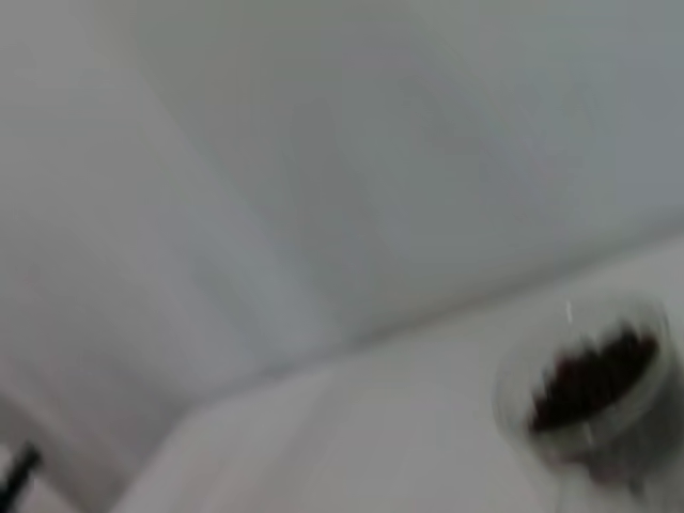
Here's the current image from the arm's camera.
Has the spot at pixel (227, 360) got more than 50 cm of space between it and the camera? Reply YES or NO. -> YES
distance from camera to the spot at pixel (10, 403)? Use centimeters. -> Close to 129 cm.
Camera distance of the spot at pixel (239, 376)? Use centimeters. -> That's 85 cm.
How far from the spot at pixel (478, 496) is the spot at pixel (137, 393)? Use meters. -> Approximately 0.75 m.
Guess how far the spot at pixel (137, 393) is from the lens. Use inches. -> Approximately 40 in.
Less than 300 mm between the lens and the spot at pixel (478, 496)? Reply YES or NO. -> NO
